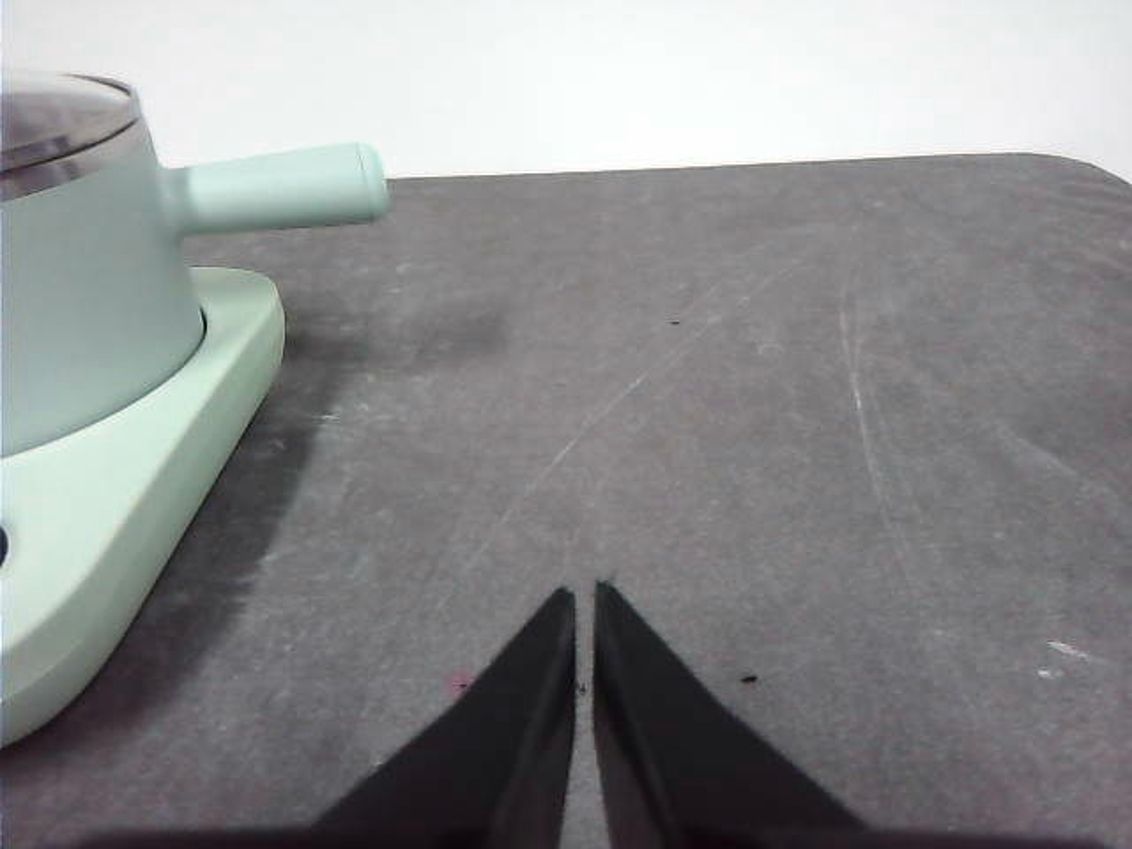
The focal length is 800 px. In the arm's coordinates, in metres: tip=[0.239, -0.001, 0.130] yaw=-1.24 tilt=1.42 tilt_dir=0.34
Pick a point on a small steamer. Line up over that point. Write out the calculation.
Small steamer: at (82, 301)
Spot straight below the gripper: below the picture
Error right in the picture ≈ -0.166 m
Error up in the picture ≈ 0.160 m
Picture right, in the arm's axes = (cos(yaw), sin(yaw)) = (cos(-1.24), sin(-1.24)) = (0.325, -0.946)
Picture up, in the arm's axes = (-sin(yaw), cos(yaw)) = (0.946, 0.325)
Move = error right · picture right + error up · picture up = -0.166 · (0.325, -0.946) + 0.160 · (0.946, 0.325) = (0.097, 0.209) m
New position = tip + move = (0.239, -0.001) + (0.097, 0.209) = (0.336, 0.208) m
Length of the move = √(0.097² + 0.209²) = 0.230 m
Lined up already (within 0.02 m)? 0.230 ≥ 0.02, so no
